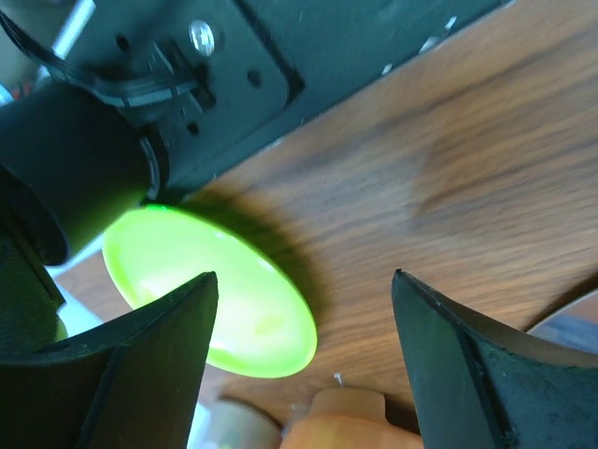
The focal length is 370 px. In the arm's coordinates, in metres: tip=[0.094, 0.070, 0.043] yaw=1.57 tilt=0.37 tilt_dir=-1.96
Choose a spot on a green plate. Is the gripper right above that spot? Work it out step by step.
Green plate: pixel (159, 247)
Where the gripper would land: (330, 218)
Offset right in the picture ~ -0.107 m
Offset up in the picture ~ -0.049 m
Picture right, in the arm's axes = (cos(yaw), sin(yaw)) = (cos(1.57), sin(1.57)) = (0.001, 1.000)
Picture up, in the arm's axes = (-sin(yaw), cos(yaw)) = (-1.000, 0.001)
Move = offset right * picture right + offset up * picture up = -0.107 * (0.001, 1.000) + (-0.049) * (-1.000, 0.001) = (0.049, -0.107) m
Target = tip + move = (0.094, 0.070) + (0.049, -0.107) = (0.143, -0.037) m
Distance to move = sqrt(0.049**2 + (-0.107)**2) = 0.118 m
Lined up (within 0.02 m)? 0.118 >= 0.02, so no
